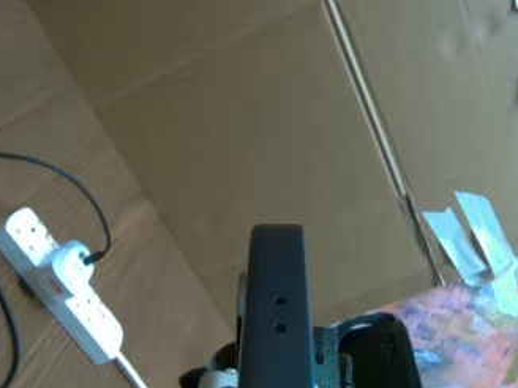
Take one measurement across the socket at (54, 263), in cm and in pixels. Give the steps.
True span ~ 20.6 cm
Edge pixels: (14, 214), (121, 346)
Span in pixels = sqrt((121 - 14)**2 + (346 - 214)**2) = 170 px
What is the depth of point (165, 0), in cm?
80.6
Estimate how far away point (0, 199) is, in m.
0.582
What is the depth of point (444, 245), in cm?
101.5
